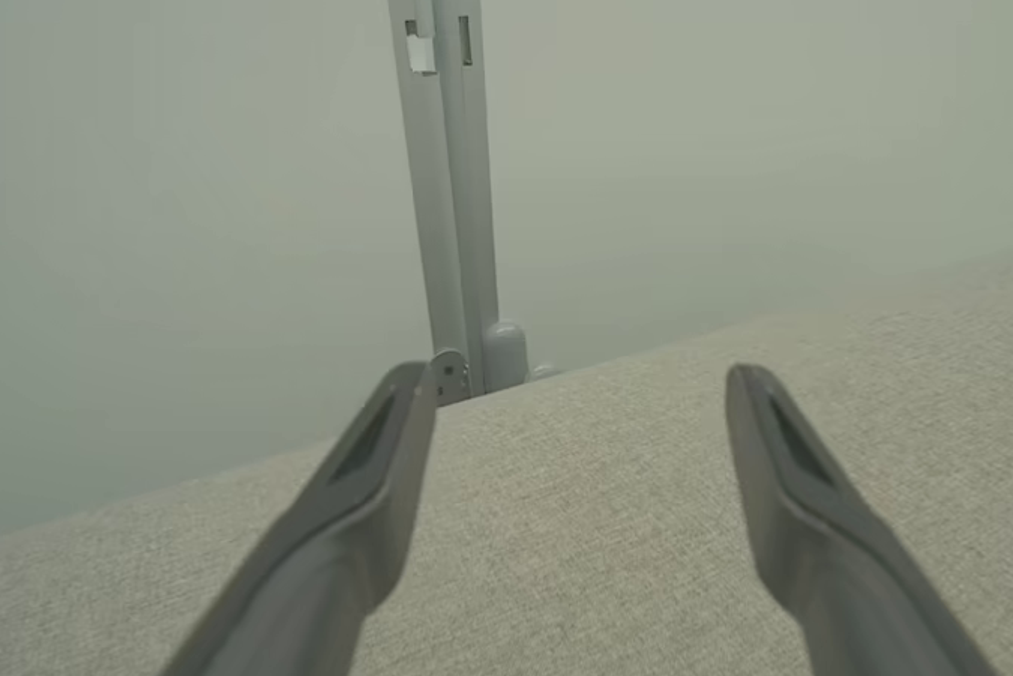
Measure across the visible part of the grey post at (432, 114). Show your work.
Real size ≈ 6.9 cm
Opposite edges: (402, 118), (487, 108)
Size in the image = √((487 - 402)² + (118 - 108)²) = 86 px
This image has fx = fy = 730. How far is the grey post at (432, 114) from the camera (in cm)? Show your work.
Distance = focal length · real size / size in the image = 730 · 6.9 / 86 = 58.6 cm
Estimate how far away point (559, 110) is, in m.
0.60
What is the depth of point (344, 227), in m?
0.55
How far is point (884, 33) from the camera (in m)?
0.71
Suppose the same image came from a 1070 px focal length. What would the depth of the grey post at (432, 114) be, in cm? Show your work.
Distance = focal length · real size / size in the image = 1070 · 6.9 / 86 = 85.8 cm
